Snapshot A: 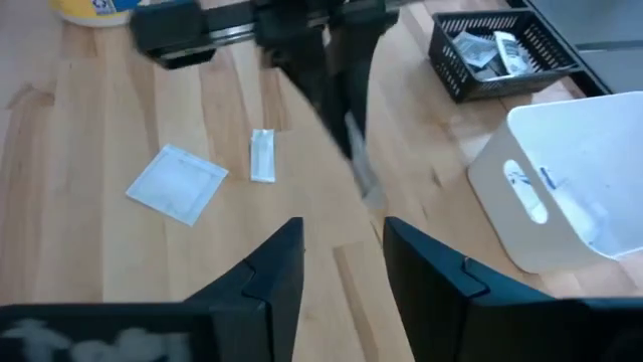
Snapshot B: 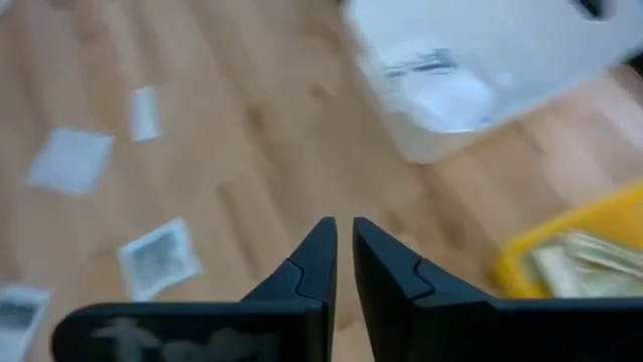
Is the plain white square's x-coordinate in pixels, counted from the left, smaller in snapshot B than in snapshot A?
Yes
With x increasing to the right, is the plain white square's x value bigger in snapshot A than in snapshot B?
Yes
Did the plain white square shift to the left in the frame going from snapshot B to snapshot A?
No
